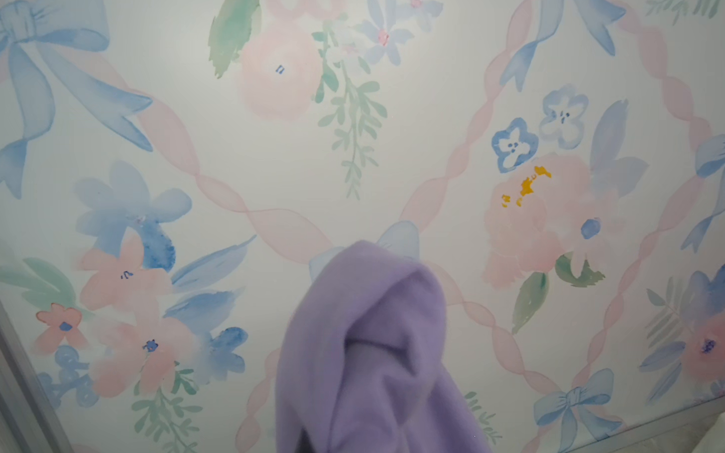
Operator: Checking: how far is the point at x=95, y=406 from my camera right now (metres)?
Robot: 0.35 m
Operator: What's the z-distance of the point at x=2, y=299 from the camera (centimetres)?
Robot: 31 cm
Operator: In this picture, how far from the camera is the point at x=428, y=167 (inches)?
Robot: 16 in
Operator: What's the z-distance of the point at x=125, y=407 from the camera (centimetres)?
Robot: 36 cm
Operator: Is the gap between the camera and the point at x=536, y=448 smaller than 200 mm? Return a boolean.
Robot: False
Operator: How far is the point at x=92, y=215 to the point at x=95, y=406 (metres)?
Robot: 0.21 m
